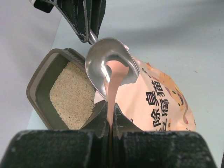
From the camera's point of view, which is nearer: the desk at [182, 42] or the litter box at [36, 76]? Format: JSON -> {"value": "desk"}
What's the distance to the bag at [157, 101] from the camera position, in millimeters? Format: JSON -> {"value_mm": 197}
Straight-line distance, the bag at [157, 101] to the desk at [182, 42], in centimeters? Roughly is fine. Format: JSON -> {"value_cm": 27}
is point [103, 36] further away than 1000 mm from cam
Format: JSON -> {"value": false}
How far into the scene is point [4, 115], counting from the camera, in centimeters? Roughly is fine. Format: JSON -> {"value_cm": 55}
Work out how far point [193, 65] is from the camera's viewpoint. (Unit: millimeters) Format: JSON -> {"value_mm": 360}
